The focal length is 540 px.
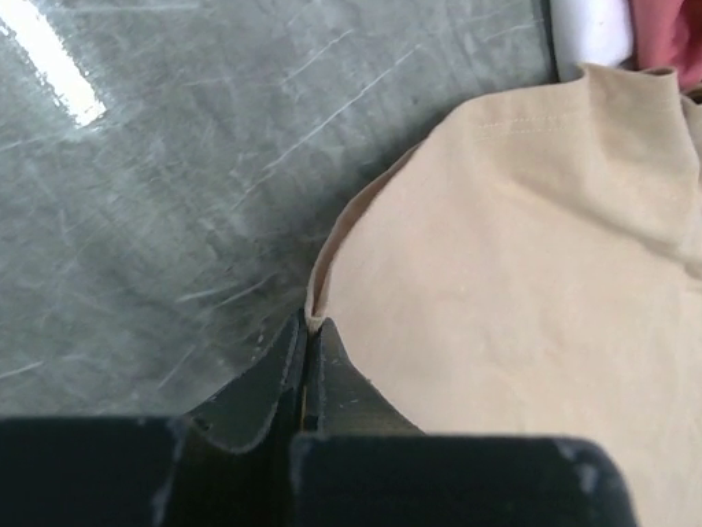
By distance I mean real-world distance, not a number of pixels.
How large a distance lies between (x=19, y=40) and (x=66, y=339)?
0.308 feet

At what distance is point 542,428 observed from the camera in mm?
350

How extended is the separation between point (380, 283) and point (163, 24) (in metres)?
0.135

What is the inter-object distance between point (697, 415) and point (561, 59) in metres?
0.383

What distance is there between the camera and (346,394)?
0.297 ft

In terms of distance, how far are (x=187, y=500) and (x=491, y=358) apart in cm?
28.4

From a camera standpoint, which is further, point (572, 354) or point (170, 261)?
point (572, 354)

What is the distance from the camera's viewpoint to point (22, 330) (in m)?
0.169

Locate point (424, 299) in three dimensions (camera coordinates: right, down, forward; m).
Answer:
(0.036, 0.018, 0.264)

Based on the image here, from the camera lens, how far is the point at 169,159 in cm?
18.3

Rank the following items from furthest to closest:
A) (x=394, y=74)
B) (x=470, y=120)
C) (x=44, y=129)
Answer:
(x=470, y=120)
(x=394, y=74)
(x=44, y=129)

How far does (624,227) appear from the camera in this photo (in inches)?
12.85

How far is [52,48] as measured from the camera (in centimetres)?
15.6

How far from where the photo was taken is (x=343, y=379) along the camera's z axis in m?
0.098

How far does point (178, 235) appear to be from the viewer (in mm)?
190

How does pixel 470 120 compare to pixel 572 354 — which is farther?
pixel 572 354

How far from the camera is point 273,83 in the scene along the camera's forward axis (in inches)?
7.77

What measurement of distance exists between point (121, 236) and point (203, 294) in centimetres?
3.7

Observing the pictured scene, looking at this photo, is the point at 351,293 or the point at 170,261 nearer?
the point at 170,261

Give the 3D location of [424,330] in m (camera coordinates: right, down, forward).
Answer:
(0.036, 0.033, 0.268)

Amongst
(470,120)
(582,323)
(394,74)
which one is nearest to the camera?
(394,74)

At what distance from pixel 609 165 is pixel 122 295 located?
25.6 cm

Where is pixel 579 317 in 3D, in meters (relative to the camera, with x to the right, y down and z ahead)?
(0.145, 0.035, 0.345)
